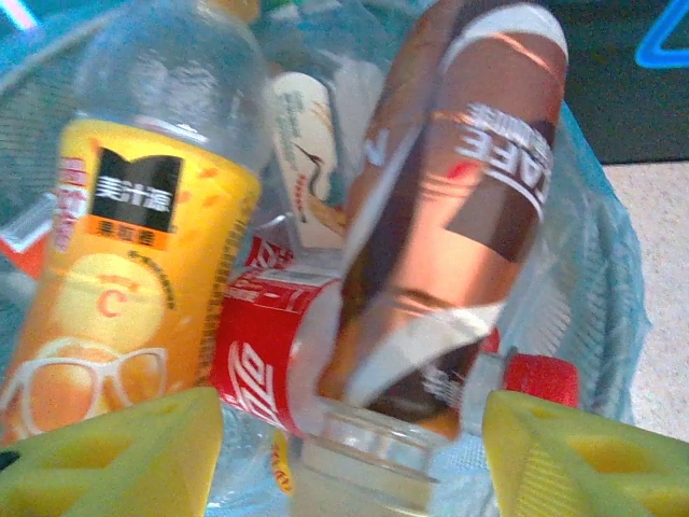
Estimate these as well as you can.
[request] Please estimate how far the brown bottle at pixel (451,214) lies ahead of the gripper tips along its pointing axis. Give it in cm. Format: JSON
[reply] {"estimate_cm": 3.3}
[request] What distance along the pointing axis separates the jaws from the orange bottle at pixel (117,269) (cm)? Format: JSON
[reply] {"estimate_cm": 3.2}
[request] Need the left-right offset of the orange bottle at pixel (117,269) wrt the fingertips. Give it in cm. Format: JSON Positive means right.
[reply] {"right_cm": -6.4}
[request] Compute the up-down displacement of the orange bottle at pixel (117,269) from the gripper's pointing axis in the gripper's own frame. Give it in cm. Format: JSON Positive means up.
[reply] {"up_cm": 1.8}
[request] Estimate the sideways and vertical offset of the brown bottle at pixel (451,214) from the gripper's line of sight. Give it in cm. Format: JSON Count right and up as positive.
[reply] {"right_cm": 2.5, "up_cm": 3.4}
